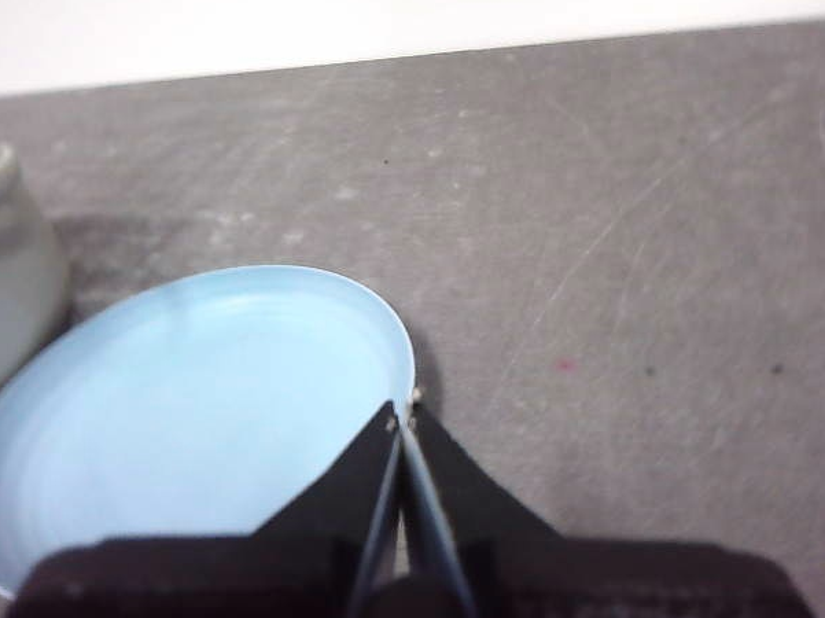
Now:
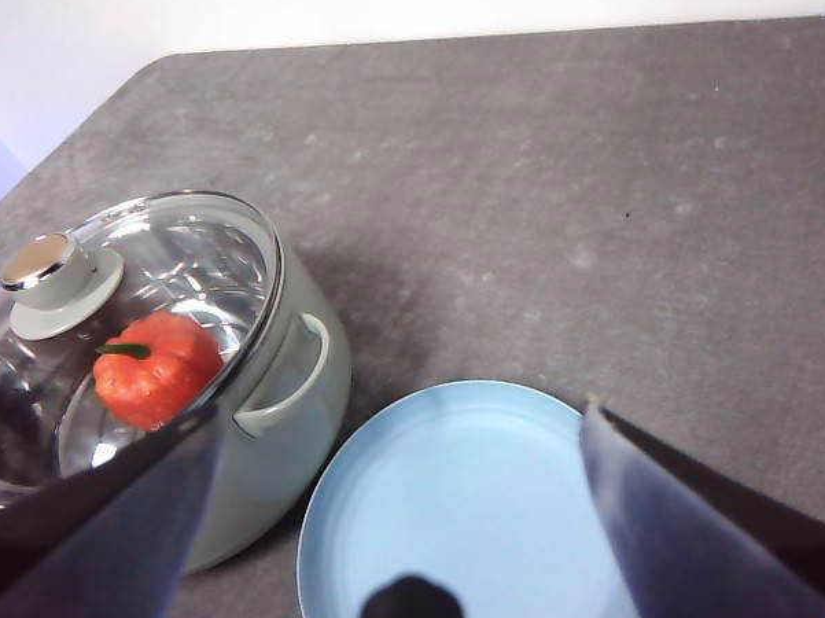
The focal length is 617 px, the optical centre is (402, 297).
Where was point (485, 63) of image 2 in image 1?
[253, 86]
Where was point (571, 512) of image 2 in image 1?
[332, 375]
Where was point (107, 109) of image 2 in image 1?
out of view
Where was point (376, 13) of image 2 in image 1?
[143, 51]
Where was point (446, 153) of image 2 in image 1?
[210, 141]
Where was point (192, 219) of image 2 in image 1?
out of view
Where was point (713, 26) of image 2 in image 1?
[451, 55]
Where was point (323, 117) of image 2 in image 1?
[77, 130]
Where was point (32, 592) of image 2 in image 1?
on the gripper
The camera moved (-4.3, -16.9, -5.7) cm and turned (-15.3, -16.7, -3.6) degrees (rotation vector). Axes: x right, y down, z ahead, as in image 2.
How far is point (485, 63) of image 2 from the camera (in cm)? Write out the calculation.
Match in image 1: (253, 86)
Lens distortion: small
With the camera's turn undone = (253, 86) rotated by (15.3, 16.7, 3.6) degrees = (449, -118)
Parallax in y = -118 − 63 = -181 px
Pixels from centre = -118 − 297 = -415 px
Depth = (focal length × move down − pixels from centre × move ahead) / parallax = (617 × (-16.9) − (-415) × (-5.7)) / (-181) = (-10427.3 − 2365.5) / (-181) = -12792.8 / (-181) = 70.7 cm
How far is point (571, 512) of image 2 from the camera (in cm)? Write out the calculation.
Match in image 1: (332, 375)
Lens distortion: small
With the camera's turn undone = (332, 375) rotated by (15.3, 16.7, 3.6) degrees = (515, 209)
Parallax in y = 209 − 512 = -303 px
Pixels from centre = 209 − 297 = -88 px
Depth = (focal length × move down − pixels from centre × move ahead) / parallax = (617 × (-16.9) − (-88) × (-5.7)) / (-303) = (-10427.3 − 501.6) / (-303) = -10928.9 / (-303) = 36.1 cm
